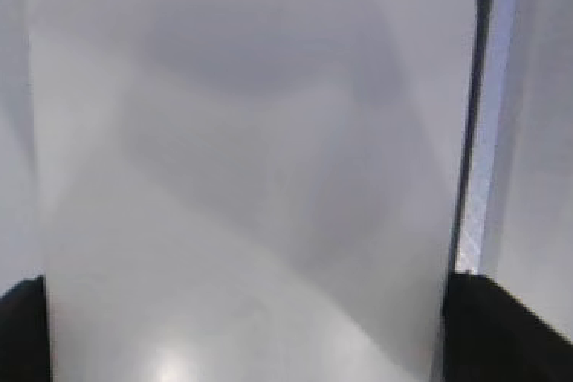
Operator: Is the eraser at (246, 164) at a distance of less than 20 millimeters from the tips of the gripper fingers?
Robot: no
